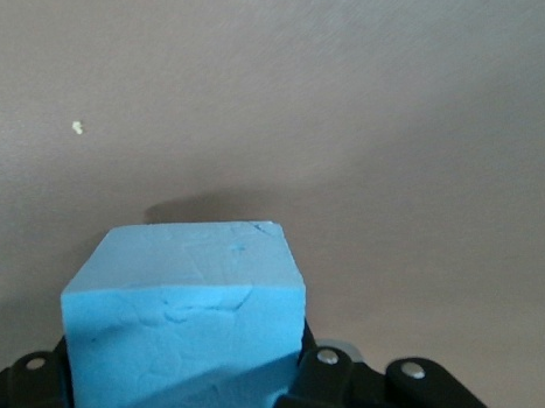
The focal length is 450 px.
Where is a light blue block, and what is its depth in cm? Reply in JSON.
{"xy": [182, 314], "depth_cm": 10.8}
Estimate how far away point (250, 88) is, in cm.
17.5
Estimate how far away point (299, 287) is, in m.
0.108
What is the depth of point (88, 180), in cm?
17.8
